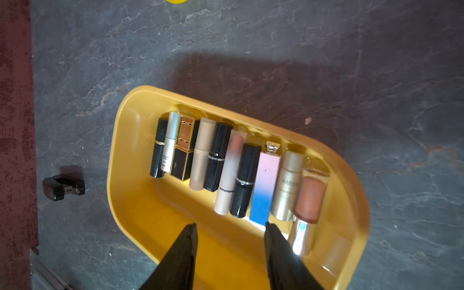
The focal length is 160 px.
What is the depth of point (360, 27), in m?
0.144
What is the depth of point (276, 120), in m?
0.179
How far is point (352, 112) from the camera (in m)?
0.150
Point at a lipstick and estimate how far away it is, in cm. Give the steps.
Location: (245, 178)
Edge pixels: (237, 217), (253, 144)
Size in pixels = √((253 − 237)² + (217 − 144)²) = 75 px
Physical size ≈ 7.7 cm
Depth = focal length × physical size ÷ size in pixels = 160 × 7.7 ÷ 75 = 16.4 cm
